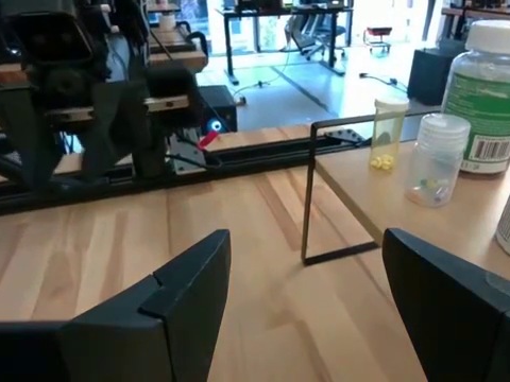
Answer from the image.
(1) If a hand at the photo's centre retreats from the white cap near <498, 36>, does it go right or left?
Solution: left
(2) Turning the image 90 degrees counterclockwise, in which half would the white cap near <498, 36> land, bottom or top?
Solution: top
